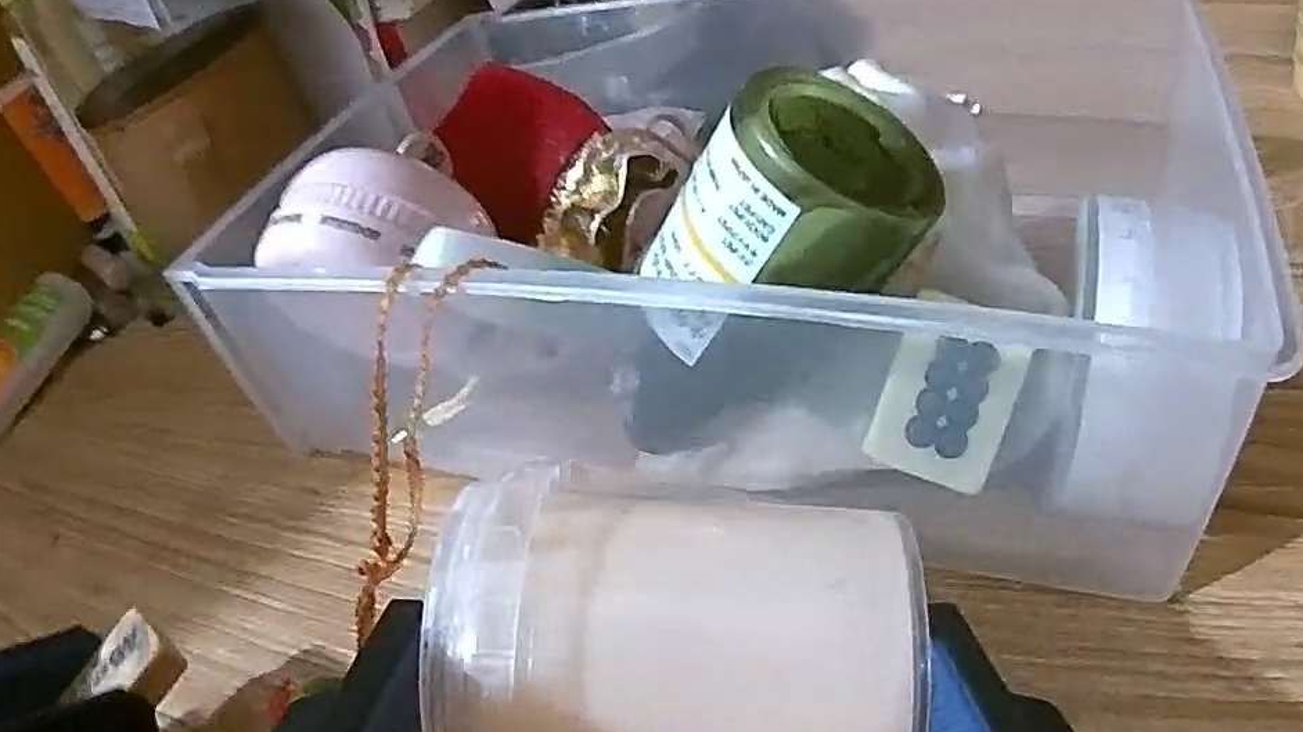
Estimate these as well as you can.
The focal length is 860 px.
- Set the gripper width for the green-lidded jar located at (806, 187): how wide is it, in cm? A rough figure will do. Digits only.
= 4
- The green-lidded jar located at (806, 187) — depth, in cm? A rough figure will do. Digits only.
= 13
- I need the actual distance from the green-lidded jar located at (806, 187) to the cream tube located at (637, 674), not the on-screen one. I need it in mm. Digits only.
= 76
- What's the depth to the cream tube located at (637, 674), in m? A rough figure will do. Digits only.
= 0.10
